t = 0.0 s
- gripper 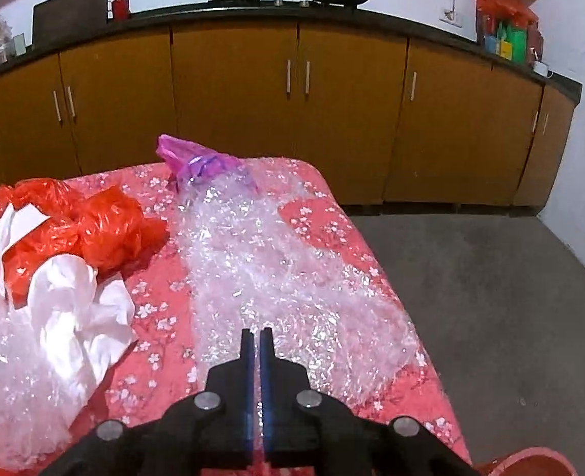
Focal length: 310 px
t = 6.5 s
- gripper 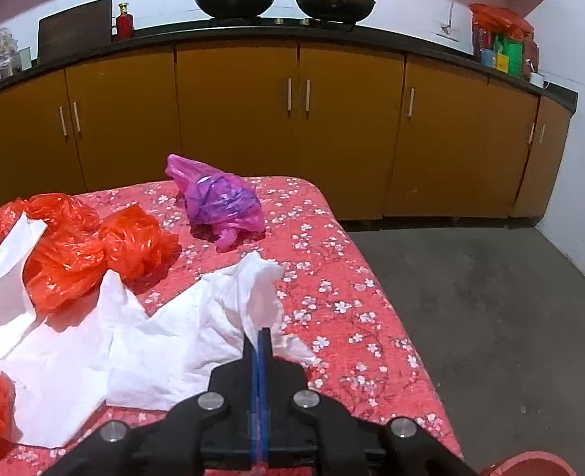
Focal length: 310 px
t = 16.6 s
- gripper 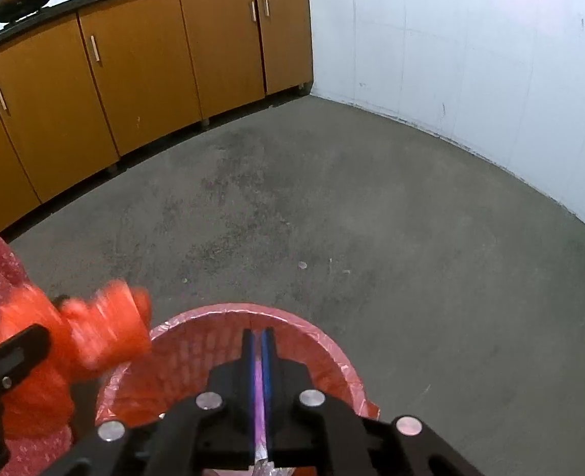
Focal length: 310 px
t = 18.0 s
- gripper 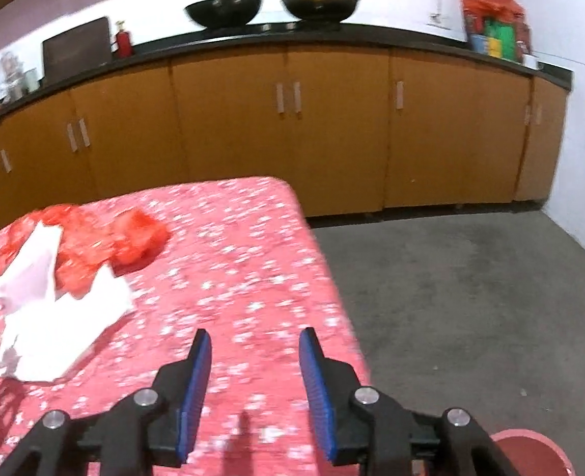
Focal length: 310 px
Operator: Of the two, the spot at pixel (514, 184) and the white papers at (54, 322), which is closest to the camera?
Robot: white papers at (54, 322)
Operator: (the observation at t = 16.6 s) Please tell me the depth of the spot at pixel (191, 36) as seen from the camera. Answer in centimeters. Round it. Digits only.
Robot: 107
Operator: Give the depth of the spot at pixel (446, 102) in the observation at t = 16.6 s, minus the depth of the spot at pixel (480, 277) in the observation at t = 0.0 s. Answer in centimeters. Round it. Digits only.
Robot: 20
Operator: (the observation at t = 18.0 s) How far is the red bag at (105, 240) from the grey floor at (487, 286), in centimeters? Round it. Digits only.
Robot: 115
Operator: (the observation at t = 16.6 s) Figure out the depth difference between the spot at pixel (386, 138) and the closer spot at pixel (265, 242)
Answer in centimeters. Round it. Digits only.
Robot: 47
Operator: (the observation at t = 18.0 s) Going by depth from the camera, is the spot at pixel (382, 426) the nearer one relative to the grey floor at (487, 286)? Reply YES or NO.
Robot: YES
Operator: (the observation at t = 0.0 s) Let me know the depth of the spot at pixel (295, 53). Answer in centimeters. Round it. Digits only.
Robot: 85
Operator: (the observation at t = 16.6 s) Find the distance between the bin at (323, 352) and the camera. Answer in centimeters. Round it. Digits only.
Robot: 32
